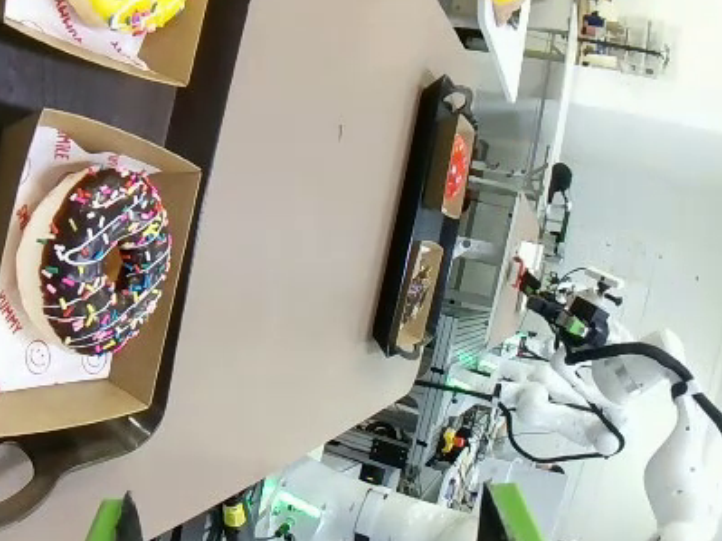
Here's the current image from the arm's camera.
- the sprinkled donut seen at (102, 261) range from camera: 0.286 m
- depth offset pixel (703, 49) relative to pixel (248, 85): 3.641 m
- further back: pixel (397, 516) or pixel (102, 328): pixel (397, 516)
